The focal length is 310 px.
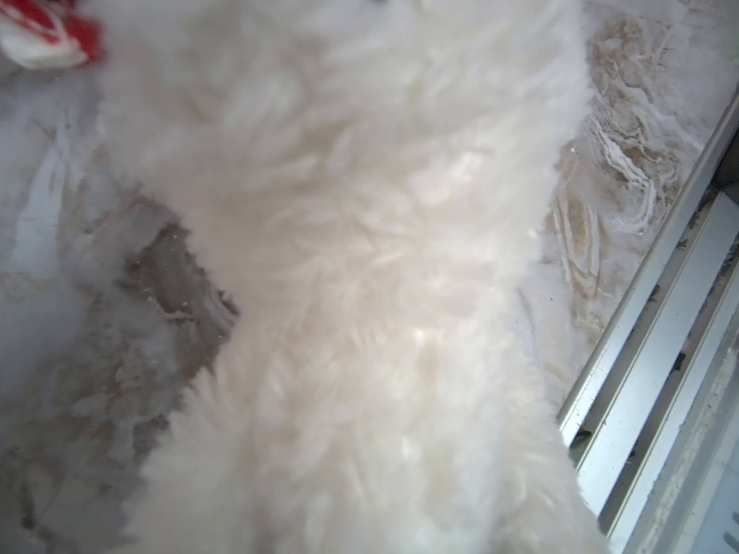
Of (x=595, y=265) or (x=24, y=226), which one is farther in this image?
(x=595, y=265)

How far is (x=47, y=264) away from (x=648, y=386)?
28.9 centimetres

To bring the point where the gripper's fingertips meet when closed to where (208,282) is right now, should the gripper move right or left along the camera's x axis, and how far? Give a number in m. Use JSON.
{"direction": "left", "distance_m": 0.073}

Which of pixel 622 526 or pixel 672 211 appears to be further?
pixel 672 211

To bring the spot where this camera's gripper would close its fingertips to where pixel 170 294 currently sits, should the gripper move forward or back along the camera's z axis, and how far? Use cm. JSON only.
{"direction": "forward", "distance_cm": 4.5}

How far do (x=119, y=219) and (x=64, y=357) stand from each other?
5.6 centimetres

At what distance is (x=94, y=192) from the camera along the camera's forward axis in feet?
0.457

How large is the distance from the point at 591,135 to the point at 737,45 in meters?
0.132

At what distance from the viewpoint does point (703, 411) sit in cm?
15.9

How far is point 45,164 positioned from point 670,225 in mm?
314

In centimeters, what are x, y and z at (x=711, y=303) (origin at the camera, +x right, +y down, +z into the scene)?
(19.8, 1.4, 17.2)

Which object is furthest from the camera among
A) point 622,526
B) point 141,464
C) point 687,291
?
point 687,291

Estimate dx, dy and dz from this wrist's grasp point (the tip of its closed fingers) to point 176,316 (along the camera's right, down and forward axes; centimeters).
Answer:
(-8.5, -3.9, 4.4)

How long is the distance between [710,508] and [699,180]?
171 mm

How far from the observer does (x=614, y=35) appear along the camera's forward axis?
0.189 metres

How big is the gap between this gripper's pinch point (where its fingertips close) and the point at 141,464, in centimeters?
10.0

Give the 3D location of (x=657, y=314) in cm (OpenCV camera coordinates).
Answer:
(16.1, 2.0, 16.6)

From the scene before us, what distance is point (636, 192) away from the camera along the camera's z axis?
17.5 centimetres

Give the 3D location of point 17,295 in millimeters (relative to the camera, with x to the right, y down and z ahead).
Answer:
(-140, 7, 130)

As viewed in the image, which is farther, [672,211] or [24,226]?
[672,211]

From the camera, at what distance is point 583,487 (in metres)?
0.147

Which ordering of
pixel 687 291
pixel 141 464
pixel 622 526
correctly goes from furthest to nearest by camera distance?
pixel 687 291, pixel 622 526, pixel 141 464

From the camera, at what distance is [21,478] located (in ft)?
0.392

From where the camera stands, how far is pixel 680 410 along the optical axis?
158 millimetres

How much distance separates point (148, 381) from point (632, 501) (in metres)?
0.235

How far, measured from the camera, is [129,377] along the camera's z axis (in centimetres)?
12.9

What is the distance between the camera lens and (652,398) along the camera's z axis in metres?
0.159
